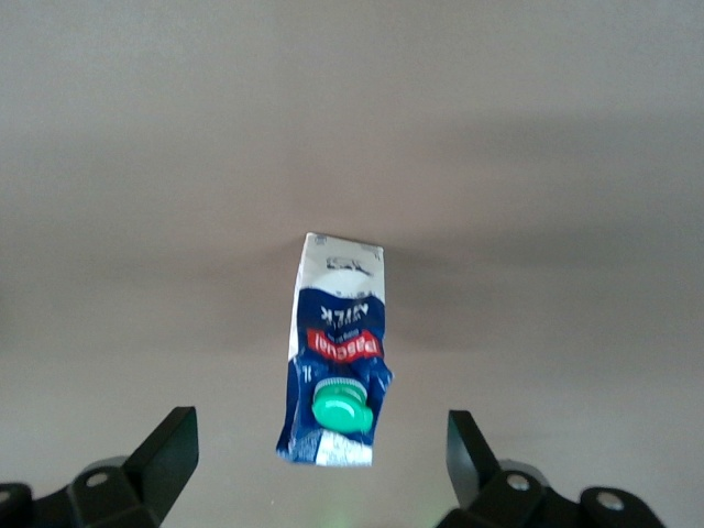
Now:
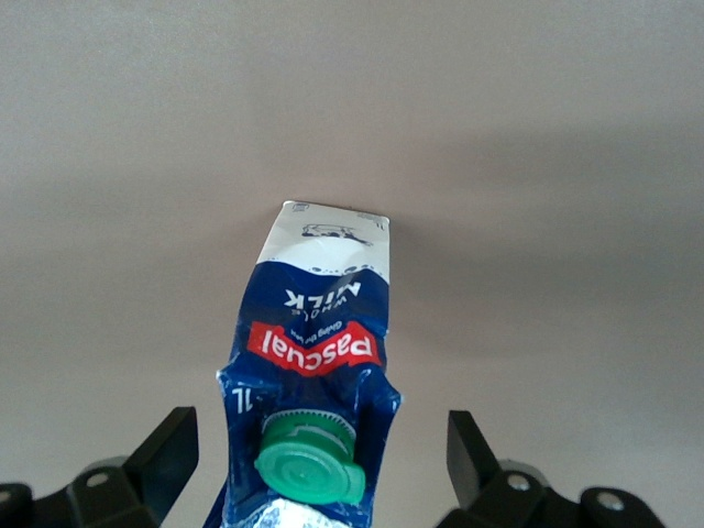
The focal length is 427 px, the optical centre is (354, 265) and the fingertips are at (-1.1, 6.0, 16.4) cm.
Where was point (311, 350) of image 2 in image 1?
[340, 346]
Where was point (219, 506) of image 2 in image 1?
[286, 433]
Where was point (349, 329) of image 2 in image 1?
[363, 335]
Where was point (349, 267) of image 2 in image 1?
[359, 292]
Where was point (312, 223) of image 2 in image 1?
[332, 256]
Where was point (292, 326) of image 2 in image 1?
[327, 331]
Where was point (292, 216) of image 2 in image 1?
[316, 248]
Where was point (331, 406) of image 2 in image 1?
[354, 378]
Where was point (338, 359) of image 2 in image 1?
[357, 353]
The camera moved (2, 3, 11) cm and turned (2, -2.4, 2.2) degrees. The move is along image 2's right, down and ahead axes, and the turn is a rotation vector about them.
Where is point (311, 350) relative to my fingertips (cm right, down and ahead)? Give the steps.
Match in image 1: (340, 346)
Lens distortion: small
With the camera's turn undone = (340, 346) rotated by (-2, 2.4, -2.2) degrees = (361, 362)
Shift in x = 361 - 311 = 50 px
Pixels from centre = 361 - 354 = 7 px
Depth = (focal length × move right - pixels from centre × move ahead) / shift = (427 × 2 - 7 × 11) / 50 = (854 - 77) / 50 = 777 / 50 = 15.5 cm
Right of the camera = (x - centre x) × depth / focal length = (311 - 354) × 15.5 / 427 = -1.6 cm
Down from the camera = (y - centre y) × depth / focal length = (350 - 265) × 15.5 / 427 = 3.1 cm
Offset = (right, down, depth) - fingertips = (-1.6, 3.1, 15.5) - (-1.1, 6.0, 16.4) = (-0.5, -2.9, -0.9) cm
Between the fingers? no
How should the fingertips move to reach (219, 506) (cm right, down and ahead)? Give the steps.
Match in image 1: (286, 433)
Lens distortion: small
With the camera's turn undone = (286, 433) rotated by (-2, 2.4, -2.2) degrees = (310, 452)
Shift in x = 310 - 219 = 91 px
Pixels from centre = 310 - 354 = -44 px
Depth = (focal length × move right - pixels from centre × move ahead) / shift = (427 × 2 - (-44) × 11) / 91 = (854 - (-484)) / 91 = 1338 / 91 = 14.7 cm
Right of the camera = (x - centre x) × depth / focal length = (219 - 354) × 14.7 / 427 = -4.6 cm
Down from the camera = (y - centre y) × depth / focal length = (506 - 265) × 14.7 / 427 = 8.3 cm
Offset = (right, down, depth) - fingertips = (-4.6, 8.3, 14.7) - (-1.1, 6.0, 16.4) = (-3.5, 2.3, -1.7) cm
Between the fingers? no
